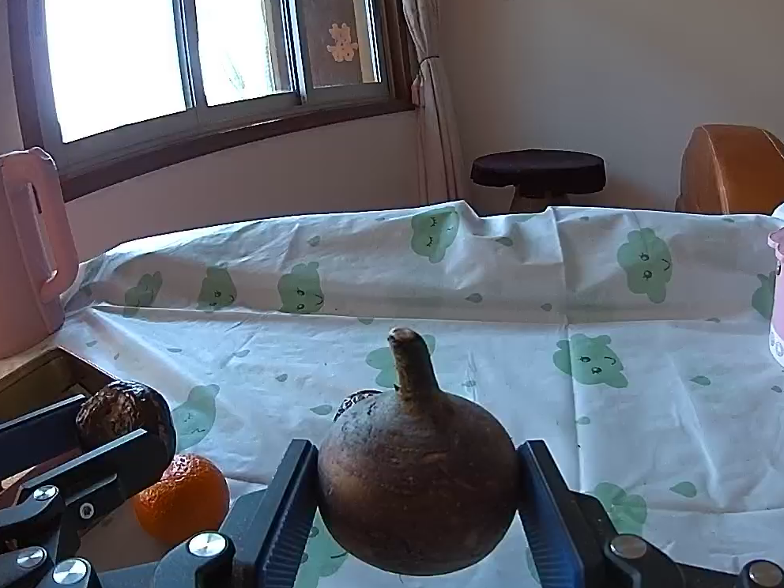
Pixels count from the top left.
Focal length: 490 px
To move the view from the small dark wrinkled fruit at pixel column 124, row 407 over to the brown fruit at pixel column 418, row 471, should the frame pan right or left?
right
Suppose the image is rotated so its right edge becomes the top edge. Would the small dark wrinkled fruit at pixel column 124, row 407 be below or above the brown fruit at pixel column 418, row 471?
below
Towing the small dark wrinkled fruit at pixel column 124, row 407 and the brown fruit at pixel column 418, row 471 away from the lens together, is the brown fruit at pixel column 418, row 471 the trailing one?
yes
